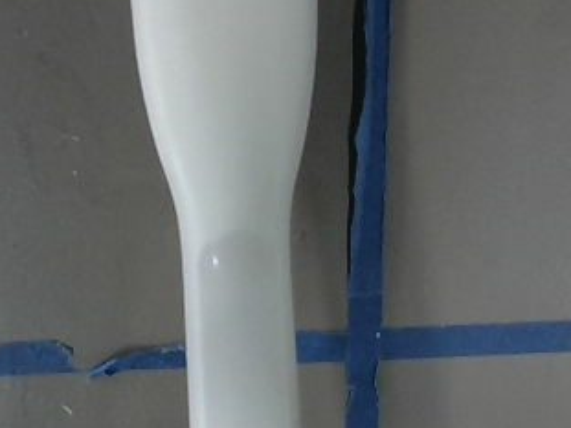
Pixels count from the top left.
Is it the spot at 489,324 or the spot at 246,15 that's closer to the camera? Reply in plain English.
That's the spot at 246,15.
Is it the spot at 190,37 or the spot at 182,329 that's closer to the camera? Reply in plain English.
That's the spot at 190,37.
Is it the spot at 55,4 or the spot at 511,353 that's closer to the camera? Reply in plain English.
That's the spot at 55,4.
